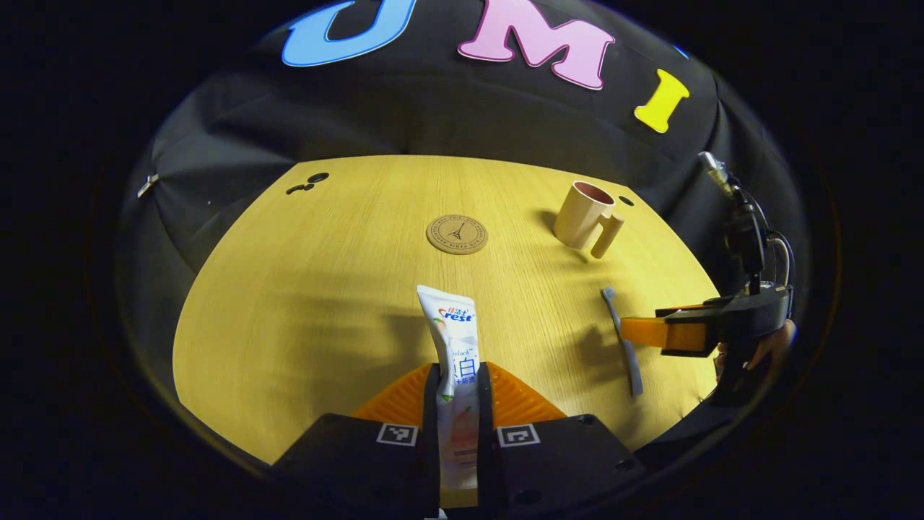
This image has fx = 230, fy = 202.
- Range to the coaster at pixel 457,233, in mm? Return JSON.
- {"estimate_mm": 325}
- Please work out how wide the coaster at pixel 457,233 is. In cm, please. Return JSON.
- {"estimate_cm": 8.6}
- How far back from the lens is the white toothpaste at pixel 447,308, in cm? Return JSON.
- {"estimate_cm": 14.3}
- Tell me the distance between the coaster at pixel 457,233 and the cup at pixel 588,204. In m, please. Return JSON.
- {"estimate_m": 0.195}
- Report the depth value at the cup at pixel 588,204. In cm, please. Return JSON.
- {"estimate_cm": 27.8}
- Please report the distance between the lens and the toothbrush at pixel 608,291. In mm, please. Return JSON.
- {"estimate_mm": 280}
